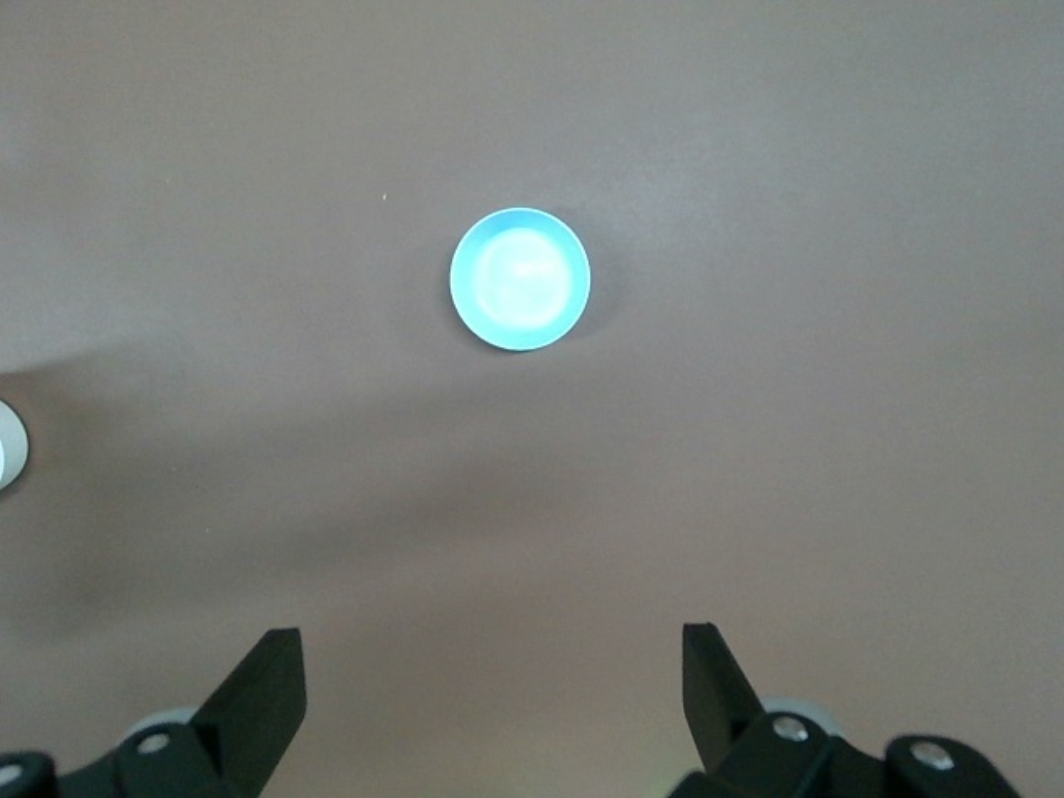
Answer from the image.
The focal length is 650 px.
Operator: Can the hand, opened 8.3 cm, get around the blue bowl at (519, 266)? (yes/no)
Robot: no
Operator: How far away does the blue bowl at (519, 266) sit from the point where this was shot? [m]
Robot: 0.586 m
